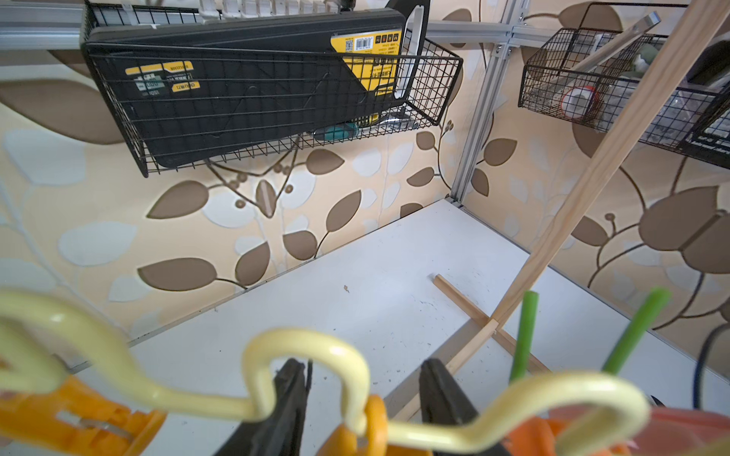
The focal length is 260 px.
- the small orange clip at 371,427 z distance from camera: 71 mm
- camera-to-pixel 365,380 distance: 69 mm
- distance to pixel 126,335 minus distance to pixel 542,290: -121 mm
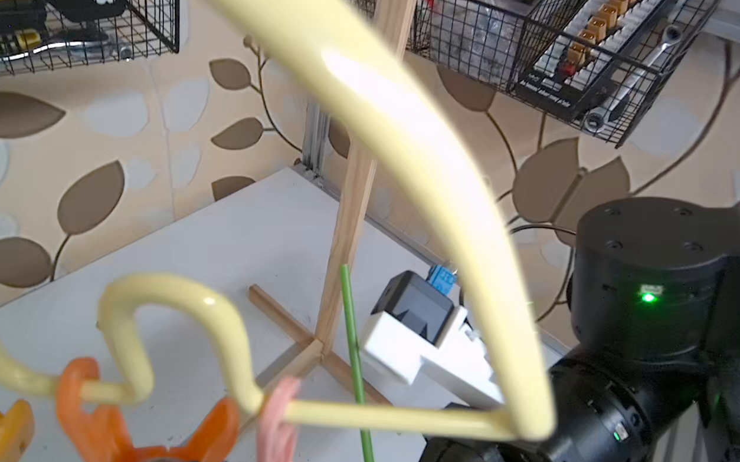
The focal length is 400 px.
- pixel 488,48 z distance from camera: 423 mm
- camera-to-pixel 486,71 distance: 440 mm
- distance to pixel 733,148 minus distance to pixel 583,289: 270 mm
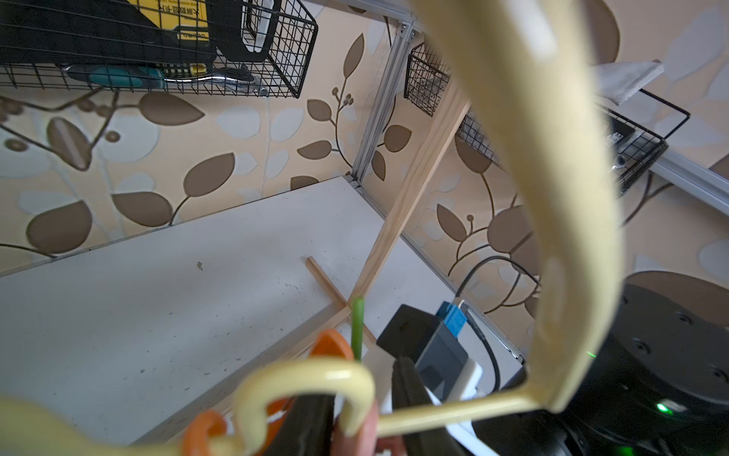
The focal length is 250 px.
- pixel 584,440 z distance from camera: 152 mm
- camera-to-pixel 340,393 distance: 67 mm
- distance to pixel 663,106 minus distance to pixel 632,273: -88 mm
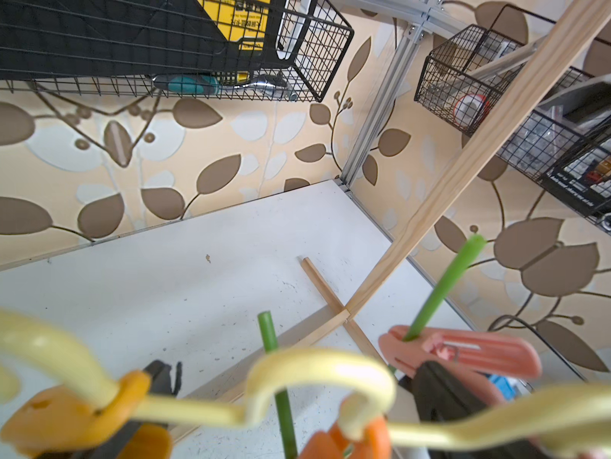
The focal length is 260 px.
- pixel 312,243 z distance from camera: 606 mm
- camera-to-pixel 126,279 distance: 431 mm
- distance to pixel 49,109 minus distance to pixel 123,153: -88 mm
